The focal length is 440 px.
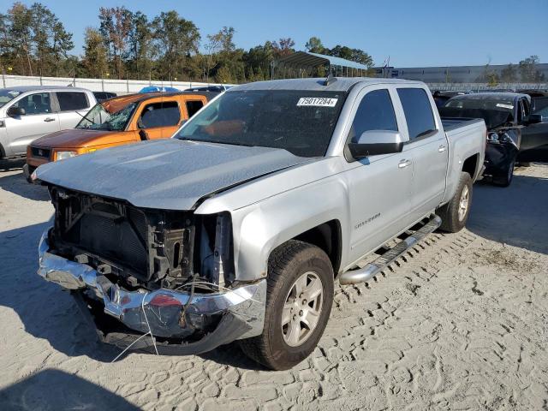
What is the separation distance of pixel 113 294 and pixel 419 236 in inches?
128

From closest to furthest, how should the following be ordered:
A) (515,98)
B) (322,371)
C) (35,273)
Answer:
(322,371) → (35,273) → (515,98)

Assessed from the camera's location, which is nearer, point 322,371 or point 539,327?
point 322,371

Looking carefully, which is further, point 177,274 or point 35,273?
point 35,273

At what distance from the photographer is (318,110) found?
3709 millimetres

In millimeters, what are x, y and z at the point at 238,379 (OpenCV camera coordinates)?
(-239, 1174, 2994)

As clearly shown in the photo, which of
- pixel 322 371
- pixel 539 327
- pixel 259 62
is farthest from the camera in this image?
pixel 259 62

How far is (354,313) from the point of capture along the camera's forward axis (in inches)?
152

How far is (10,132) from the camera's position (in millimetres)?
10180

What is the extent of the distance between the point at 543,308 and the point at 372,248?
166 centimetres

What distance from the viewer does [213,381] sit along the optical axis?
298cm

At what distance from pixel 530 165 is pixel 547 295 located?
911 cm

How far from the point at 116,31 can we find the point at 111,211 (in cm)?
6047

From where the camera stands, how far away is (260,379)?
3.00 meters

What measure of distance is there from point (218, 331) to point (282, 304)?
1.55 ft

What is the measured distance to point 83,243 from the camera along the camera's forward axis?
3.21 meters

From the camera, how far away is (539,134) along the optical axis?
8969 mm

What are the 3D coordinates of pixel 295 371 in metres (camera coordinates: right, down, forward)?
(0.15, 1.15, 3.09)

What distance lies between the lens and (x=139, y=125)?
796cm

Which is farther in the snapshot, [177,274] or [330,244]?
[330,244]

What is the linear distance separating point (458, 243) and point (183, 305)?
4370mm

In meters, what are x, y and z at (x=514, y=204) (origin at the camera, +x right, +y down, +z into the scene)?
(4.23, -0.02, 7.83)

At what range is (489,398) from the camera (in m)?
2.82
